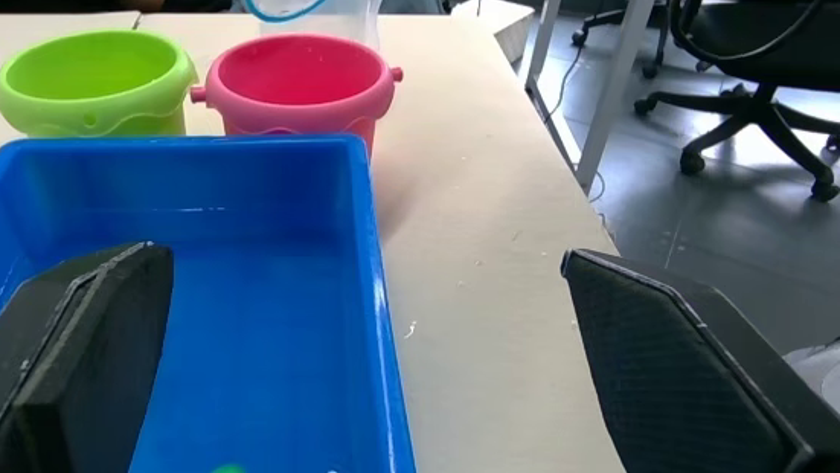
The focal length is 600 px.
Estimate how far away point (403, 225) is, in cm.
39.8
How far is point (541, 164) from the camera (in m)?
0.463
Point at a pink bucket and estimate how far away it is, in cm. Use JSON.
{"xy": [288, 83], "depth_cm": 42.3}
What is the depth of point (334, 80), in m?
0.417
